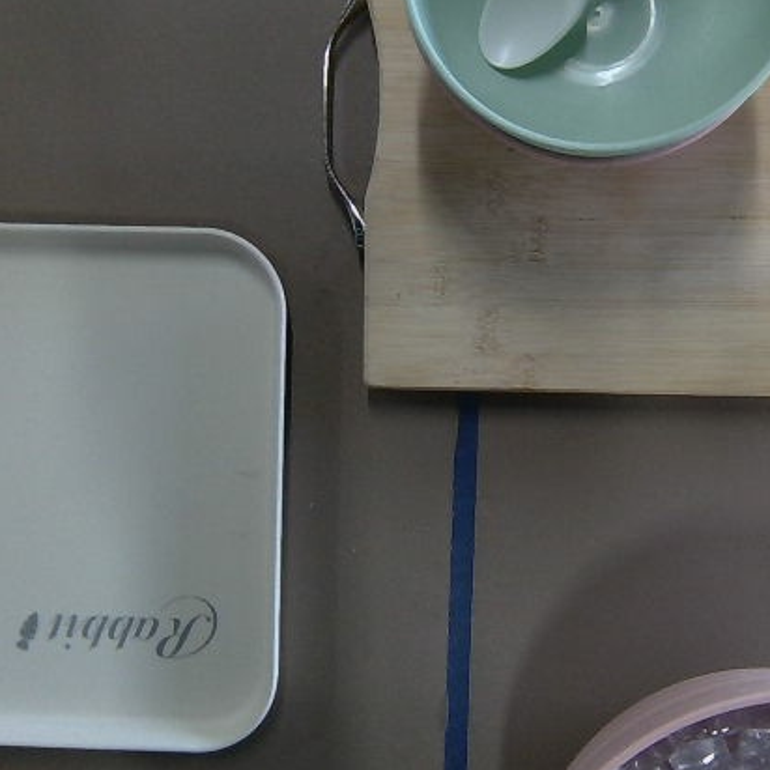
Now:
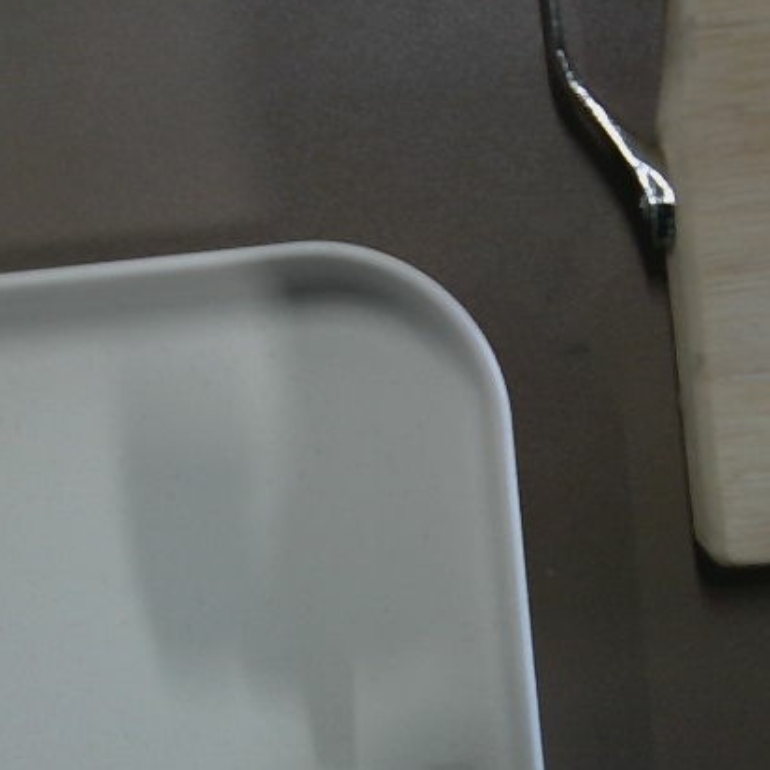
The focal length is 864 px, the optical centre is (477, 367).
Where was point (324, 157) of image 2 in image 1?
[223, 193]
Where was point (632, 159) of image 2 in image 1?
[353, 210]
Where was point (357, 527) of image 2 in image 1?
[217, 360]
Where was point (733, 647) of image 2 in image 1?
[379, 433]
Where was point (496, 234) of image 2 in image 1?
[295, 236]
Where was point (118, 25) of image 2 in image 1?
[139, 123]
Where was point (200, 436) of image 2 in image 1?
[151, 310]
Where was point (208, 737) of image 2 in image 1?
[136, 448]
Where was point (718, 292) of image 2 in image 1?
[376, 270]
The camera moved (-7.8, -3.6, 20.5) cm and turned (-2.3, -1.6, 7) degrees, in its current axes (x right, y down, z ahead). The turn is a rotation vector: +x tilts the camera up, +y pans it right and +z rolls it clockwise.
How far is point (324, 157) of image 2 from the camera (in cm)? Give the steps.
Match in image 1: (223, 193)
Lens distortion: small
With the camera's turn undone = (223, 193) rotated by (2.3, 1.6, -7) degrees = (226, 189)
Parallax in x = 226 - 324 = -98 px
Pixels from centre = 226 - 477 = -251 px
Depth = (focal length * move right - pixels from centre * move ahead) / parallax = (864 * (-7.8) - (-251) * 20.5) / (-98) = (-6739.2 - (-5145.5)) / (-98) = -1593.7 / (-98) = 16.3 cm
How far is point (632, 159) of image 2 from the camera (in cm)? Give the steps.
Match in image 1: (353, 210)
Lens distortion: small
With the camera's turn undone = (353, 210) rotated by (2.3, 1.6, -7) degrees = (356, 190)
Parallax in x = 356 - 632 = -276 px
Pixels from centre = 356 - 477 = -121 px
Depth = (focal length * move right - pixels from centre * move ahead) / parallax = (864 * (-7.8) - (-121) * 20.5) / (-276) = (-6739.2 - (-2480.5)) / (-276) = -4258.7 / (-276) = 15.4 cm
